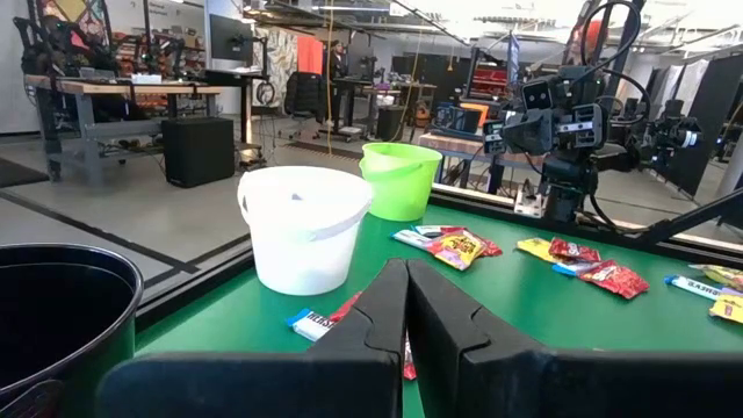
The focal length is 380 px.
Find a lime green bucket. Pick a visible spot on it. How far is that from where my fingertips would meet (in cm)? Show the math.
Where the fingertips would meet: pixel (409, 278), depth: about 11.0 cm
Lime green bucket: pixel (398, 166), depth: about 63.4 cm
Ahead = object depth - fingertip depth = 63.4 - 11.0 = 52.4 cm
Right of the fingertips: about 3.1 cm
Down from the fingertips: about -9.6 cm
Straight-line distance = sqrt(ahead^2 + right^2 + down^2) = sqrt(52.4^2 + 3.1^2 + (-9.6)^2) = 53.4 cm
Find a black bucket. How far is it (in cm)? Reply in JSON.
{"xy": [71, 285], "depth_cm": 24.7}
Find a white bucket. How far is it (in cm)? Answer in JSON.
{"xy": [318, 214], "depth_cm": 37.7}
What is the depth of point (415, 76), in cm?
491.0
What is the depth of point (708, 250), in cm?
65.2
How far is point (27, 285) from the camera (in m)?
0.24
